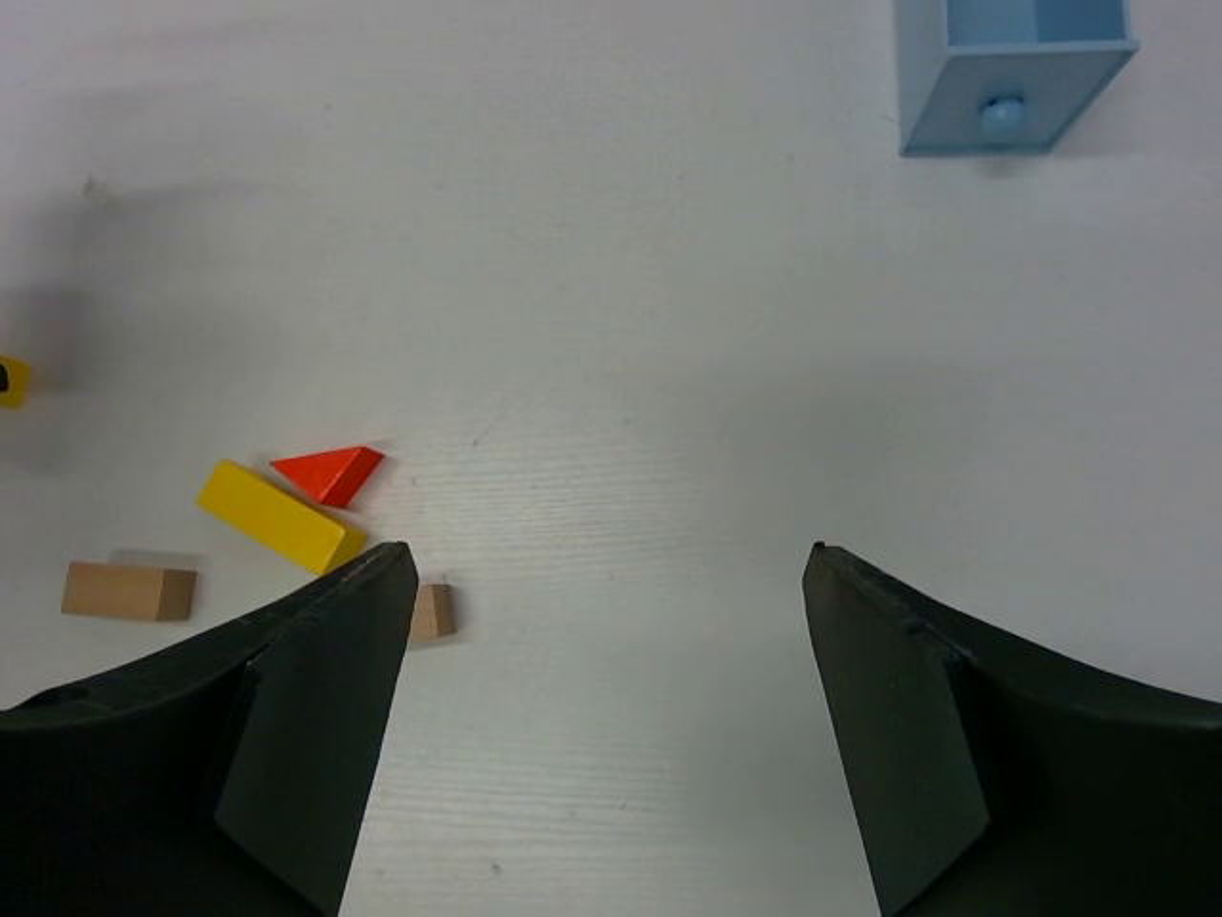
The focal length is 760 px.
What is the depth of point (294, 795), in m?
0.095
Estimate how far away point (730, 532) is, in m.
0.349
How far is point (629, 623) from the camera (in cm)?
34.7
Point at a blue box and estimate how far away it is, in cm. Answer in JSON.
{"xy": [999, 75], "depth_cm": 31.4}
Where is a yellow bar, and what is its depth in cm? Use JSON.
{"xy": [235, 495], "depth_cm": 35.2}
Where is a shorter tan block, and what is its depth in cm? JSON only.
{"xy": [100, 591], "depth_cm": 35.1}
